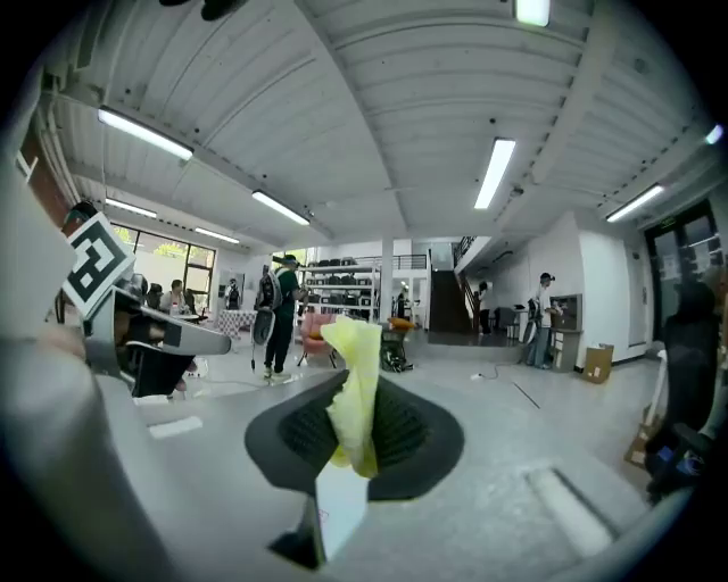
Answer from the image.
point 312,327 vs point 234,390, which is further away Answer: Ranking point 312,327 and point 234,390 by depth, the farther comes out as point 312,327.
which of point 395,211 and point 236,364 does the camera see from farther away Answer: In terms of distance to the camera, between point 395,211 and point 236,364 the larger belongs to point 395,211.
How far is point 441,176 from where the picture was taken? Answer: From the look of it, point 441,176 is 6.6ft from the camera.
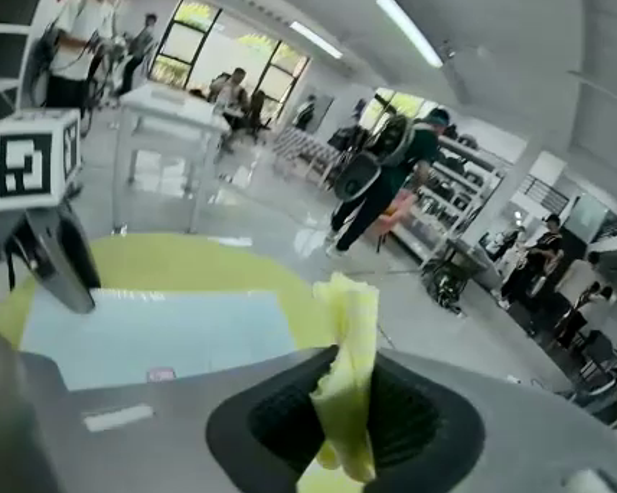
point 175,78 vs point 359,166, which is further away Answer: Ranking point 175,78 and point 359,166 by depth, the farther comes out as point 175,78.
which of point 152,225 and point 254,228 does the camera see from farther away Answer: In terms of distance to the camera, between point 152,225 and point 254,228 the larger belongs to point 254,228.
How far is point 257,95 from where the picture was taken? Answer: From the look of it, point 257,95 is 13.1ft from the camera.
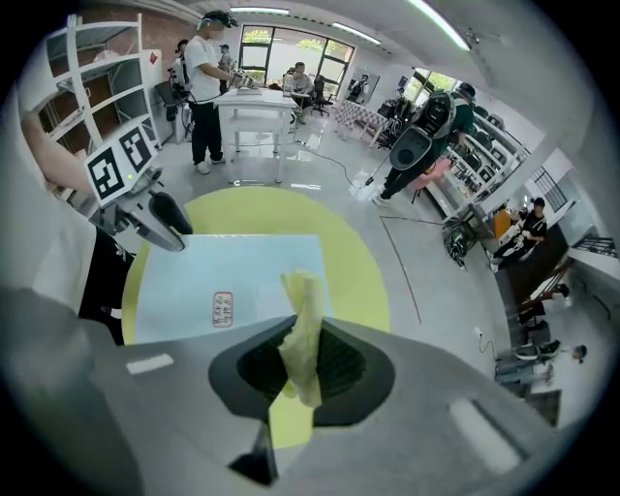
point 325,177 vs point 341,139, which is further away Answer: Ranking point 325,177 and point 341,139 by depth, the farther comes out as point 341,139.
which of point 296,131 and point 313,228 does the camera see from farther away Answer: In terms of distance to the camera, between point 296,131 and point 313,228 the larger belongs to point 296,131.
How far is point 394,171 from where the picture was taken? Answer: From the look of it, point 394,171 is 5.2ft from the camera.
